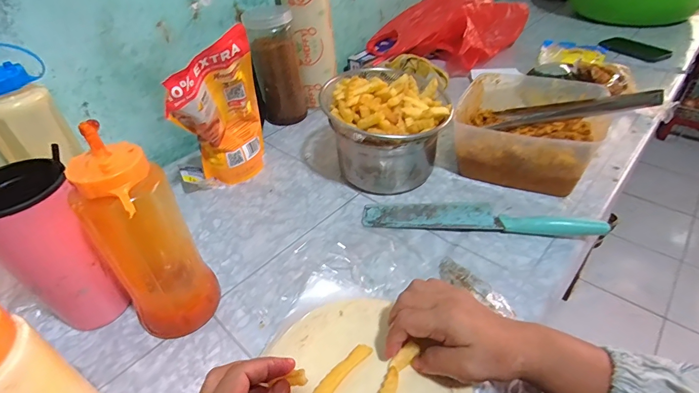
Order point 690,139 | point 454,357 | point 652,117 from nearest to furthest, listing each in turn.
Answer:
1. point 454,357
2. point 652,117
3. point 690,139

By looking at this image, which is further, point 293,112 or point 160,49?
point 293,112

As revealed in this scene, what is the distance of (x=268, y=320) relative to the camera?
420 mm

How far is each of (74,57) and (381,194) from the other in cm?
48.4

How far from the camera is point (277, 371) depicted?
11.00 inches

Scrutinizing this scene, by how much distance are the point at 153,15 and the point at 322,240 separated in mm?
439

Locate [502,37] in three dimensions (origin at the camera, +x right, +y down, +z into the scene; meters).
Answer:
(0.391, -0.405, 0.959)

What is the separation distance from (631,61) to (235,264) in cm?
100.2

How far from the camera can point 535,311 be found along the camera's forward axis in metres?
0.411

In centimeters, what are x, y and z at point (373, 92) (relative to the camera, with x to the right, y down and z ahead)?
(3.7, -16.2, 58.4)

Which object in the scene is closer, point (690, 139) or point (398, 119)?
point (398, 119)

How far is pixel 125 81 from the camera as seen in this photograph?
594 millimetres

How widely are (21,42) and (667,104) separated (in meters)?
1.018

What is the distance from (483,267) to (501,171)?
0.170 meters

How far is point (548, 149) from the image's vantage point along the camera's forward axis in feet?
1.689

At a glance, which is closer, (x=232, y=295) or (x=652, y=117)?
(x=232, y=295)

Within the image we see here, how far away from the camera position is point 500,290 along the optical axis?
43.2 centimetres

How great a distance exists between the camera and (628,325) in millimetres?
1205

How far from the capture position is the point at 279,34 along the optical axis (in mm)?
687

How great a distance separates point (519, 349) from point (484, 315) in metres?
0.036

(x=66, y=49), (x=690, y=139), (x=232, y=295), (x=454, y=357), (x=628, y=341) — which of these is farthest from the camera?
(x=690, y=139)

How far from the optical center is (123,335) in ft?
1.355

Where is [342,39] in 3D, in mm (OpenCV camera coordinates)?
(-17, -373, 894)
